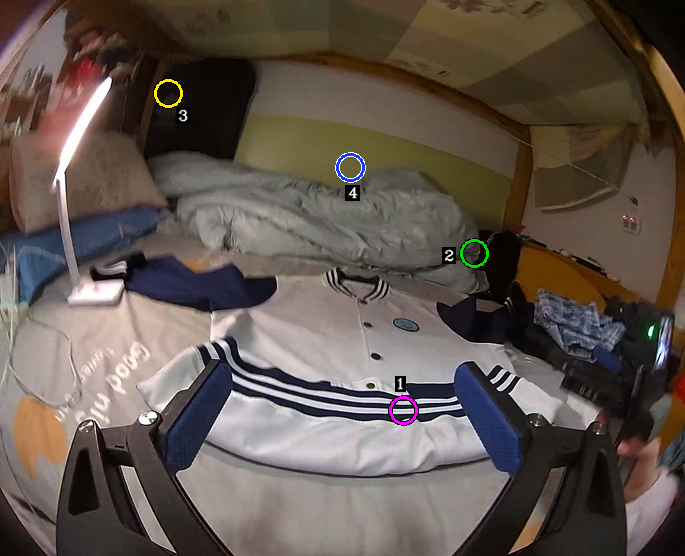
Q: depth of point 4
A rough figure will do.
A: about 1.11 m
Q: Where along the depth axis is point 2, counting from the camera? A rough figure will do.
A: about 0.89 m
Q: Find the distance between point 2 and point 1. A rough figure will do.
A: about 0.78 m
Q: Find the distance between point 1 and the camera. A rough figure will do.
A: about 0.30 m
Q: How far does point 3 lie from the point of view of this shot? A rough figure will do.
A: about 0.79 m
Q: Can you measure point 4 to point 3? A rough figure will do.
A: about 1.00 m
